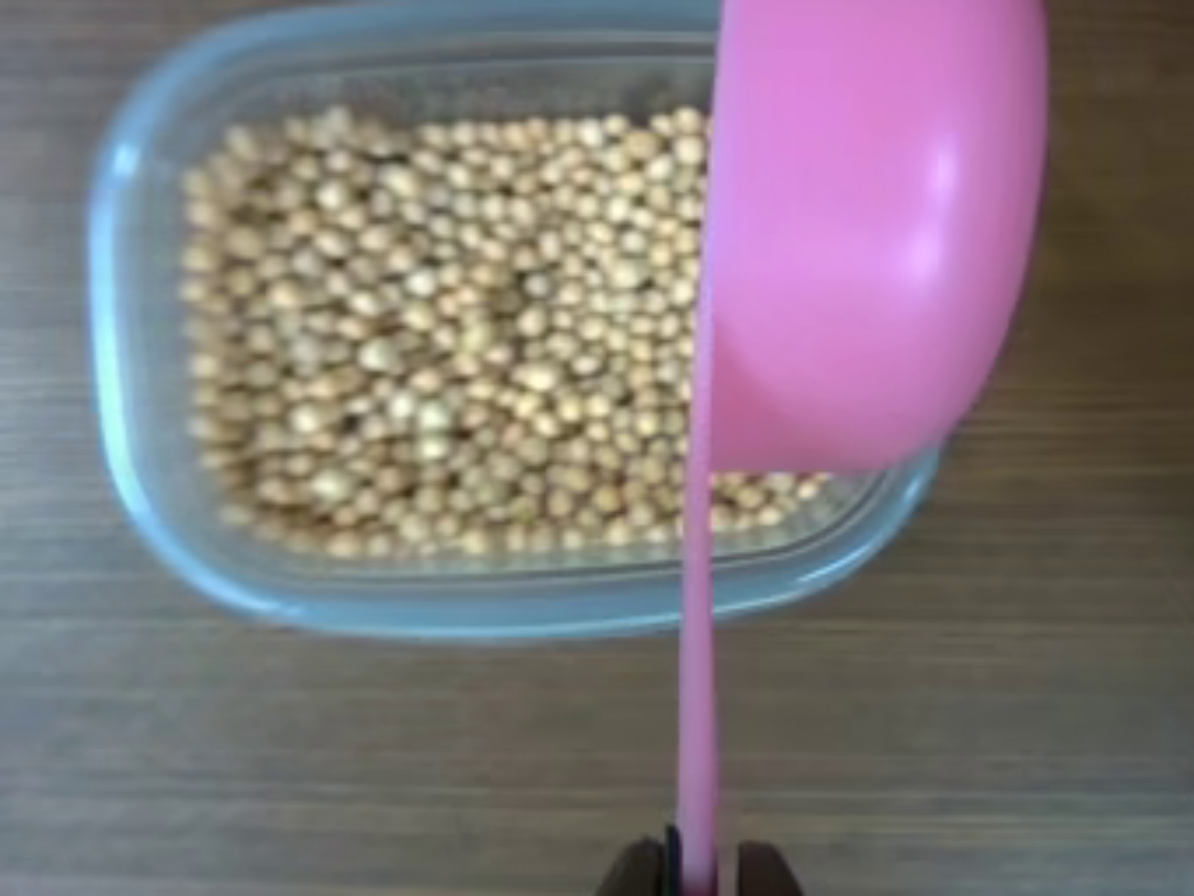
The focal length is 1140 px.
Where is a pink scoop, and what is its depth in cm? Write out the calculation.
Position in the image: (880, 68)
Edge pixels: (714, 153), (1039, 177)
Size in pixels = √((1039 − 714)² + (177 − 153)²) = 326 px
Actual size ≈ 3.2 cm
Depth = focal length × actual size ÷ size in pixels = 1140 × 3.2 ÷ 326 = 11.2 cm
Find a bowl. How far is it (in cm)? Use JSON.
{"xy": [498, 50], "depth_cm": 21.8}
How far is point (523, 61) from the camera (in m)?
0.22
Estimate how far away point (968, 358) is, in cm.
11.5
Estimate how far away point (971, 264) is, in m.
0.11
